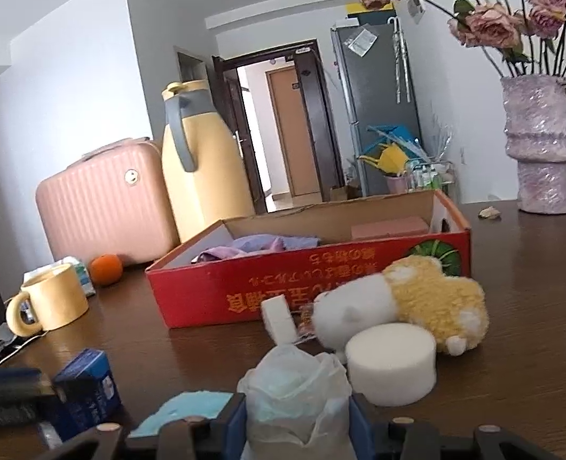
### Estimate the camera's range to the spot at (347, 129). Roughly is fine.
4.7 m

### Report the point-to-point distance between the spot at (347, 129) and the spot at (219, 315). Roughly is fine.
4.5 m

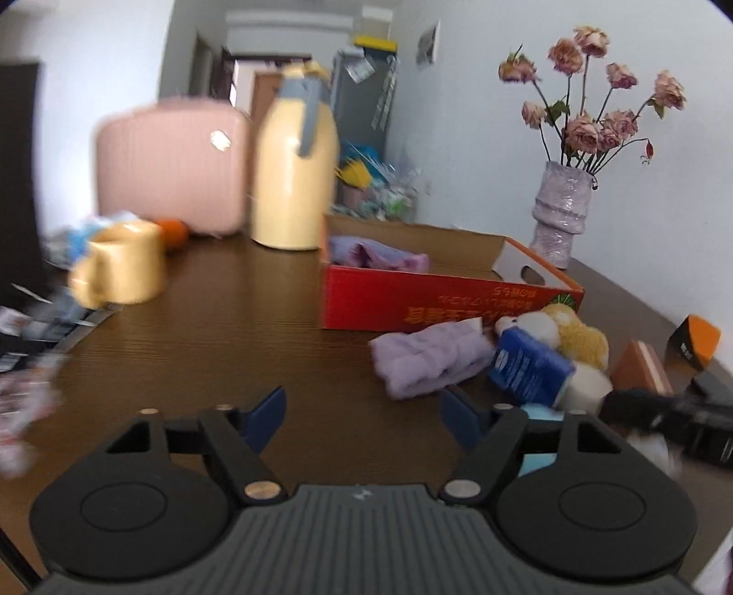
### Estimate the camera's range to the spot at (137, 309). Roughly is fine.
0.3 m

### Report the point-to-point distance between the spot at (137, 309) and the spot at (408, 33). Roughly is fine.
3.1 m

